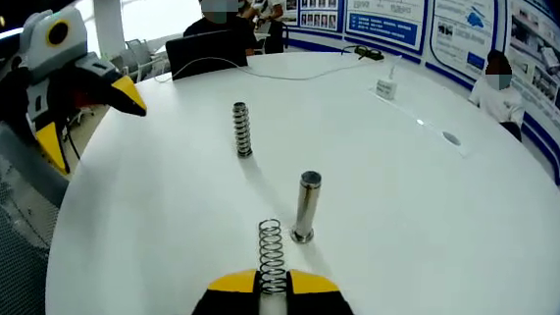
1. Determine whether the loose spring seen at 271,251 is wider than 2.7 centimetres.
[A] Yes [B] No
B
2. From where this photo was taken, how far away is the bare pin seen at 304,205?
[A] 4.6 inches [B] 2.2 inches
A
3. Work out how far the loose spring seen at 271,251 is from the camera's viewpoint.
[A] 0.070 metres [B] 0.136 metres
B
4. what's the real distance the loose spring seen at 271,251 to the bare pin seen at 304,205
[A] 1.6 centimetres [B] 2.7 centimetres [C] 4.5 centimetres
C
